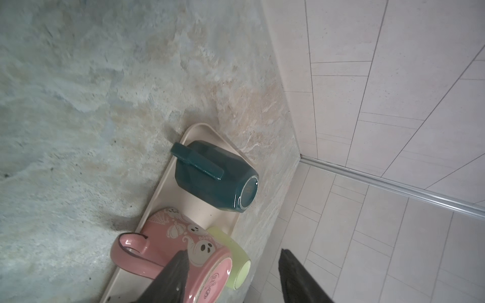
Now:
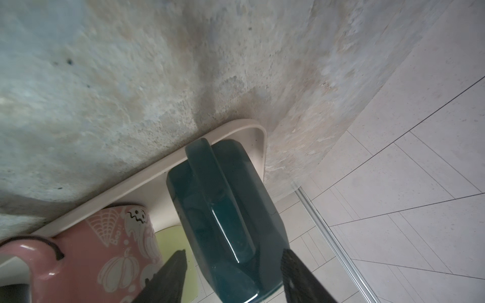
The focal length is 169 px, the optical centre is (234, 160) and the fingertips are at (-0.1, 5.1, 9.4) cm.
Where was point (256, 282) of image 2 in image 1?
[232, 183]
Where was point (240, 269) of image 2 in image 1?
[223, 183]
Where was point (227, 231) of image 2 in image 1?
[203, 169]
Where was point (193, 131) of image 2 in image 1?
[172, 147]
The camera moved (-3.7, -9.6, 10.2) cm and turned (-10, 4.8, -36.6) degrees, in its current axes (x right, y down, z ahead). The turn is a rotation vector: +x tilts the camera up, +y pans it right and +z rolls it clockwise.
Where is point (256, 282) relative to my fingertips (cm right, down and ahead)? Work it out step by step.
Same point in image 1: (232, 183)
Lens distortion: small
Corrected for the turn = (232, 183) rotated by (10, -4.8, 36.6) degrees = (215, 145)
Shift in y = 145 - 282 = -137 px
Pixels from centre = 145 - 160 = -15 px
Depth = (focal length * move down - pixels from centre * move ahead) / shift = (169 * (-9.6) - (-15) * 10.2) / (-137) = (-1622.4 - (-153)) / (-137) = -1469.4 / (-137) = 10.7 cm
Right of the camera: about 1.4 cm
Down from the camera: about 7.2 cm
Offset = (right, down, depth) - fingertips = (1.4, 7.2, 10.7) - (-0.1, 5.1, 9.4) = (1.5, 2.1, 1.3) cm
Between the fingers? no
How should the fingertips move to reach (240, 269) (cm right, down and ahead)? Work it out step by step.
Same point in image 1: (223, 183)
Lens distortion: small
Corrected for the turn = (223, 183) rotated by (10, -4.8, 36.6) degrees = (207, 140)
Shift in y = 140 - 269 = -129 px
Pixels from centre = 140 - 160 = -20 px
Depth = (focal length * move down - pixels from centre * move ahead) / shift = (169 * (-9.6) - (-20) * 10.2) / (-129) = (-1622.4 - (-204)) / (-129) = -1418.4 / (-129) = 11.0 cm
Right of the camera: about 0.4 cm
Down from the camera: about 6.6 cm
Offset = (right, down, depth) - fingertips = (0.4, 6.6, 11.0) - (-0.1, 5.1, 9.4) = (0.5, 1.5, 1.6) cm
Between the fingers? no
